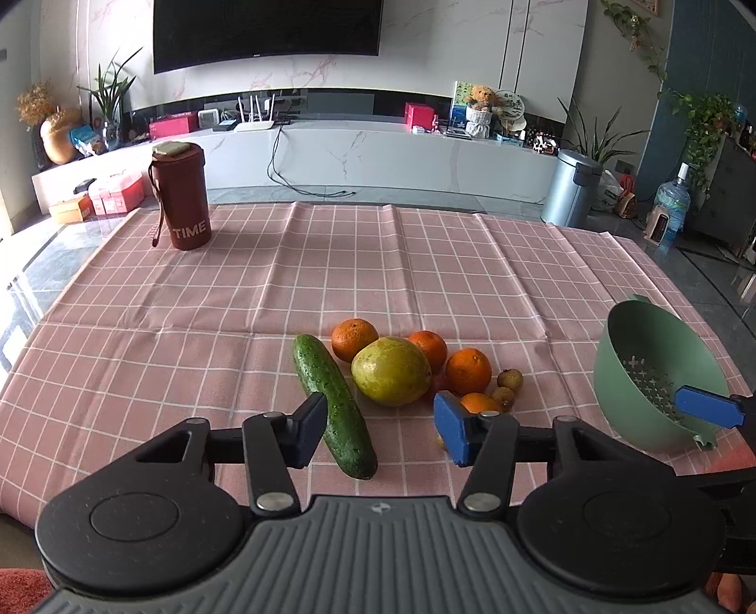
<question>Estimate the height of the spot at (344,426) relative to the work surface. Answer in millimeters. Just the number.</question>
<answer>34</answer>
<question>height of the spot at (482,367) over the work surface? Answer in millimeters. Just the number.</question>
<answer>34</answer>
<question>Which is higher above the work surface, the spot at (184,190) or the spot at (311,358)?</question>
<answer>spot at (184,190)</answer>
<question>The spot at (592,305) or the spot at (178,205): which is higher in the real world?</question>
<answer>spot at (178,205)</answer>
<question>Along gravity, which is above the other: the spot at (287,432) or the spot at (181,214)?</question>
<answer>spot at (287,432)</answer>
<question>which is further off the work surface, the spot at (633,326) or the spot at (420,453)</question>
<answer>spot at (633,326)</answer>
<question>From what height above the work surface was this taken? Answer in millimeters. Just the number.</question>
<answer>278</answer>
